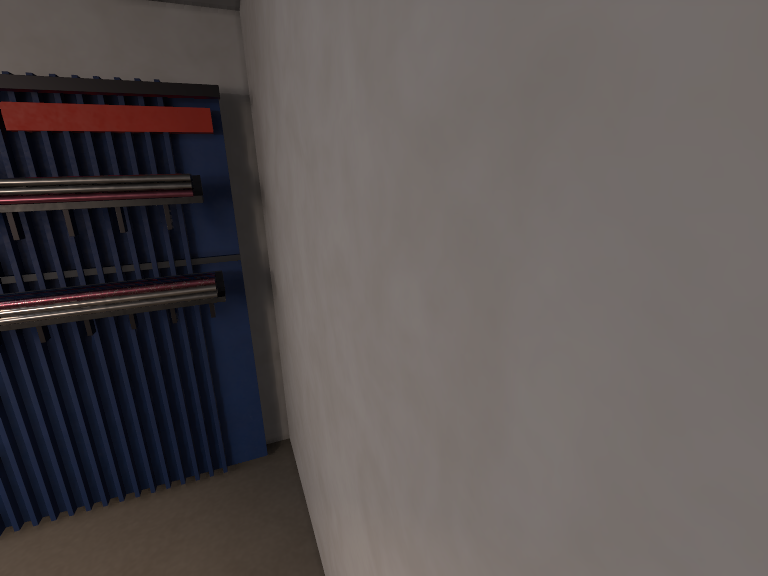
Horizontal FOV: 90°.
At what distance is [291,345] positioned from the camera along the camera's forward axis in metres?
2.749

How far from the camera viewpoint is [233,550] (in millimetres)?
2894

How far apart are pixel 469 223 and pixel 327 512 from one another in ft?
7.114

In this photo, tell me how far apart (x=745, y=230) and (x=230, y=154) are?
3.586 m

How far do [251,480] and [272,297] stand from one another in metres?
1.720

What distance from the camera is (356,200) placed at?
933 mm

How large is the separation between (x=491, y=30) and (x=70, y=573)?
13.407ft

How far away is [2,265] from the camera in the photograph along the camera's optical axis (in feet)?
8.833

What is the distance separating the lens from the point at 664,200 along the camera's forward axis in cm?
27.6

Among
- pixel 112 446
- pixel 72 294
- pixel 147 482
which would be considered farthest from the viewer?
pixel 147 482

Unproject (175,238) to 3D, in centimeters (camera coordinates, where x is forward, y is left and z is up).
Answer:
(305.4, 166.7, 39.6)

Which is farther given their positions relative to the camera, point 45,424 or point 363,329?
point 45,424

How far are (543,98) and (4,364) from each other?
384.2cm

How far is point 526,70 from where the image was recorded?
1.246ft

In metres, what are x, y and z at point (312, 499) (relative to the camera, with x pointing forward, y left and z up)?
(2.804, 0.525, -1.552)

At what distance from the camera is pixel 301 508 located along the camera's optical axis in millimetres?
3247

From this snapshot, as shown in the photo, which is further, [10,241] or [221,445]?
[221,445]

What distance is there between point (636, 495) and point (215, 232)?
3311 millimetres

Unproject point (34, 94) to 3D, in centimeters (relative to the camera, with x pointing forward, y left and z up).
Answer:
(248.2, 227.0, 125.7)

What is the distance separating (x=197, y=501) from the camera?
3.356 meters

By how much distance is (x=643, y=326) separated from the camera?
0.303m

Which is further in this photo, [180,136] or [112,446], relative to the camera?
[112,446]

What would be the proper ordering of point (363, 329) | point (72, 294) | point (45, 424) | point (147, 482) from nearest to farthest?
1. point (363, 329)
2. point (72, 294)
3. point (45, 424)
4. point (147, 482)
